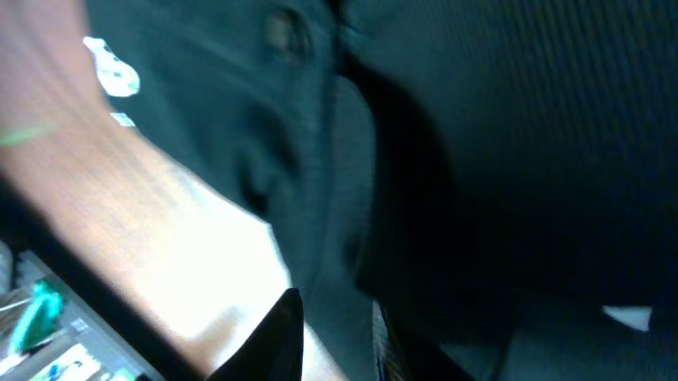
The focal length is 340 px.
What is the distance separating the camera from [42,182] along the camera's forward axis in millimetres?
239

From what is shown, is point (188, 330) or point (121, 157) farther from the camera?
point (188, 330)

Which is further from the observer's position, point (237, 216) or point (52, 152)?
point (52, 152)

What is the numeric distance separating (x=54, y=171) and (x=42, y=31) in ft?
0.302

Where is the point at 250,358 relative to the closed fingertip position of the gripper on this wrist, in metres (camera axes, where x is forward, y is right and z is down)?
(-0.036, -0.015, -0.006)

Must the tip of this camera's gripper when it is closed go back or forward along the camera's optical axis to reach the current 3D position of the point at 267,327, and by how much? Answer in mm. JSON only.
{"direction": "back", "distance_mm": 25}

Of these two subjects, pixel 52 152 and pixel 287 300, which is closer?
pixel 287 300

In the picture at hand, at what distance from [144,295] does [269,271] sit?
4.70 inches

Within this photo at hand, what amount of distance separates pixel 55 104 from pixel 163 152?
87 millimetres

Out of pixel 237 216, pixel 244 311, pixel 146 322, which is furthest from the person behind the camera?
pixel 146 322

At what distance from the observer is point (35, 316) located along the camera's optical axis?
25.8cm

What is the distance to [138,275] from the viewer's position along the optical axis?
0.773 ft

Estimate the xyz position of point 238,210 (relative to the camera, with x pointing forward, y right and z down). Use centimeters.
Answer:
(17.5, -4.9, 1.1)

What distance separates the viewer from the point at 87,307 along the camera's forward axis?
0.255m

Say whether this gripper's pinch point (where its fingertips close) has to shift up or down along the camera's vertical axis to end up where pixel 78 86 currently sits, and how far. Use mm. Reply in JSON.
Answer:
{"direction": "up", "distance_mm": 92}

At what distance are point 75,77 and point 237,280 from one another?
144 millimetres

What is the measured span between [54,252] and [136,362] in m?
0.108

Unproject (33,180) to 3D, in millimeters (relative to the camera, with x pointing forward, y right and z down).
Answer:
(243, -216, -6)

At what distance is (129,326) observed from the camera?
259 millimetres

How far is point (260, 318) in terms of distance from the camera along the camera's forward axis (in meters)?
0.203

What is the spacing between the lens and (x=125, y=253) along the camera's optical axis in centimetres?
23.2

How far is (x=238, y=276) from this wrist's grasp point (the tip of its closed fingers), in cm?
11.6

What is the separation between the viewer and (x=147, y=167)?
192 millimetres

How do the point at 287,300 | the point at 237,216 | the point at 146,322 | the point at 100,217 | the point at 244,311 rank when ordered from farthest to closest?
1. the point at 146,322
2. the point at 100,217
3. the point at 244,311
4. the point at 237,216
5. the point at 287,300

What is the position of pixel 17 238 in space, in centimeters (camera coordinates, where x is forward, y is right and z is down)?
(25.6, -24.0, 3.7)

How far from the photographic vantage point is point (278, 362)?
60 mm

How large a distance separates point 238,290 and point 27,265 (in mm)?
183
